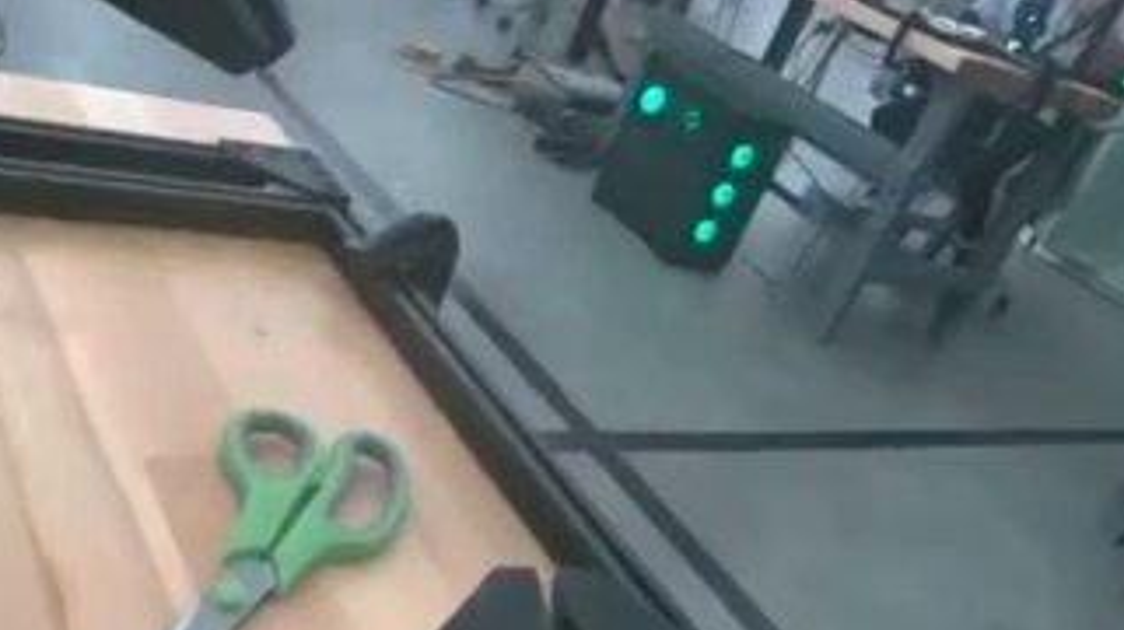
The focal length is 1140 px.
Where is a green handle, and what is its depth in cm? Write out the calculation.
Location: (320, 544)
Endpoints: (304, 501), (388, 545)
Size in pixels = √((388 − 304)² + (545 − 501)²) = 95 px
Physical size ≈ 3.4 cm
Depth = focal length × physical size ÷ size in pixels = 1140 × 3.4 ÷ 95 = 40.8 cm
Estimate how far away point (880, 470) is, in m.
2.577
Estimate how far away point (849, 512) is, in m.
2.372
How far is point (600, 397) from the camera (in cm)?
244.6
